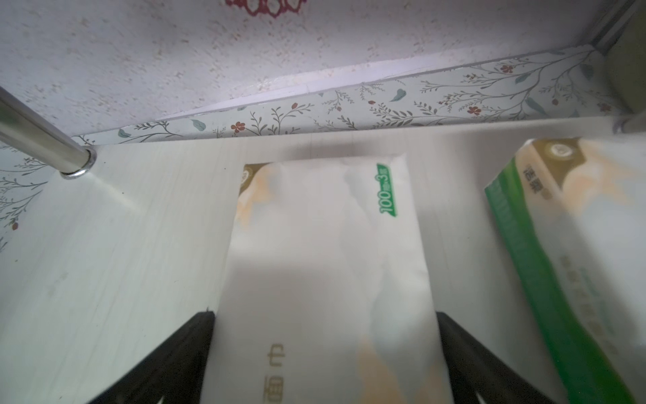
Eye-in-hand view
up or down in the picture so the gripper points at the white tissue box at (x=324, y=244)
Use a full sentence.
To point straight at the white tissue box at (x=324, y=244), the robot's hand shifts in its camera picture up.
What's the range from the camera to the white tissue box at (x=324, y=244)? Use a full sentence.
Measured from the camera, the white tissue box at (x=324, y=244) is 10 centimetres away.
